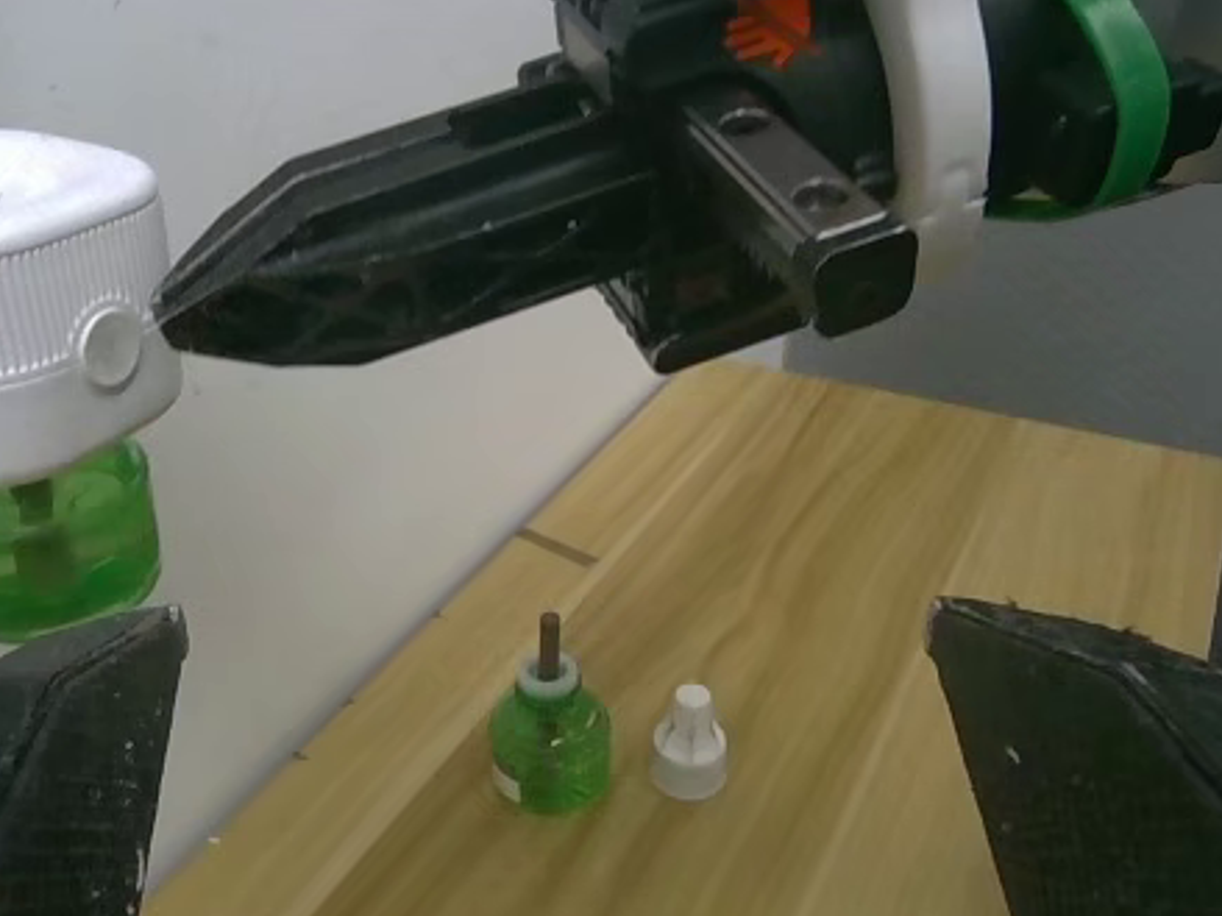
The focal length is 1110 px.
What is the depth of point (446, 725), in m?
0.46
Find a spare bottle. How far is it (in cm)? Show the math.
Pixel: (546, 739)
Edges: (491, 712), (608, 712)
Size in the image = 608 − 491 = 117 px
True size ≈ 4.3 cm
Distance = focal length × true size ÷ size in the image = 1110 × 4.3 ÷ 117 = 40.8 cm
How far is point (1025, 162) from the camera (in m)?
0.16
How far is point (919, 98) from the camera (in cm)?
14.8
